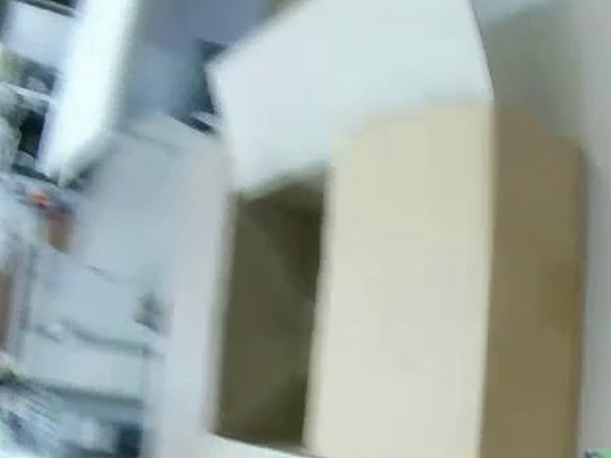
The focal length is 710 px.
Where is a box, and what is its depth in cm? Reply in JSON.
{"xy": [451, 284], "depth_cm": 43.6}
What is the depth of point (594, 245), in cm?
48.9
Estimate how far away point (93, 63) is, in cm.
175.7
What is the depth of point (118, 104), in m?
1.62
